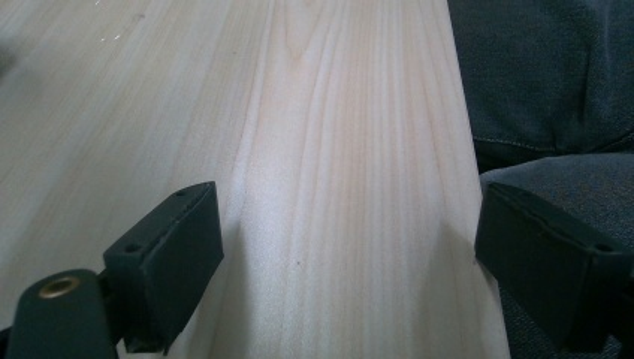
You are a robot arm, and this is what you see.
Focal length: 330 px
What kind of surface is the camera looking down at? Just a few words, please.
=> A pale wood-grain tabletop
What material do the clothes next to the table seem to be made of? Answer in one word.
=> Denim
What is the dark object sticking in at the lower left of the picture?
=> It is one of the gripper's dark fingers.
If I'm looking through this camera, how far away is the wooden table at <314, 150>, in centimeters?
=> 12.1
